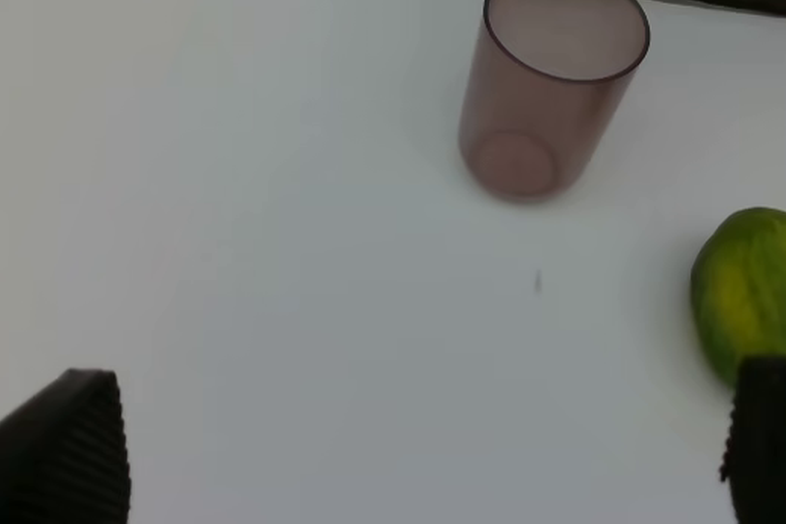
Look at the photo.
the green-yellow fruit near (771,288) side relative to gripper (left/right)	right
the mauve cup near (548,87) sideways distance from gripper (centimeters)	right 5.4
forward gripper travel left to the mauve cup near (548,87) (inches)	9.3
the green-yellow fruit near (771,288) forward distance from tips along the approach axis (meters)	0.210
